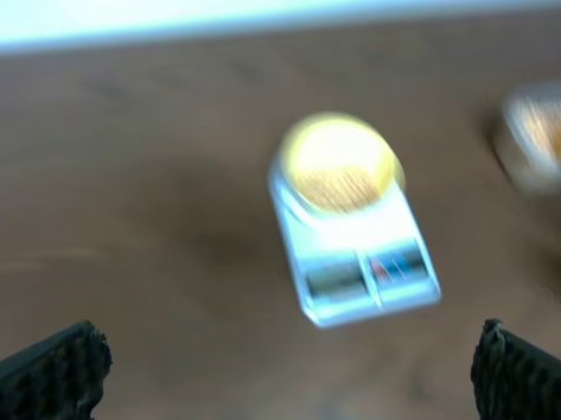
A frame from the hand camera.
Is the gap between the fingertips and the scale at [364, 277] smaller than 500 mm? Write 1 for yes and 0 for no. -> 1
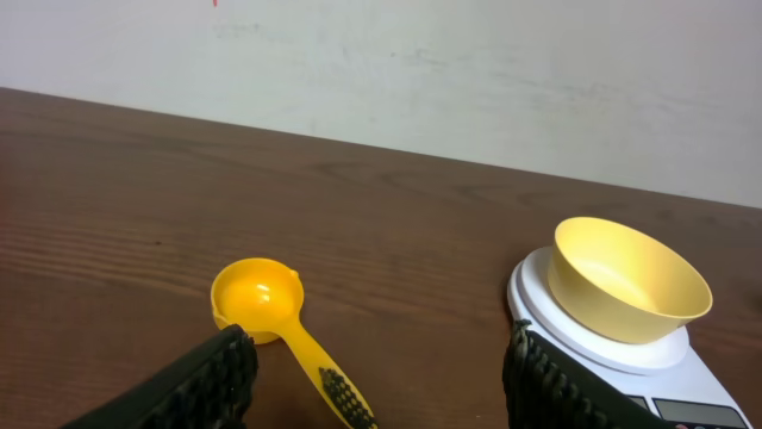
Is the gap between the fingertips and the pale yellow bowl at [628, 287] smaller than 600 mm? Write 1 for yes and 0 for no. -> 1
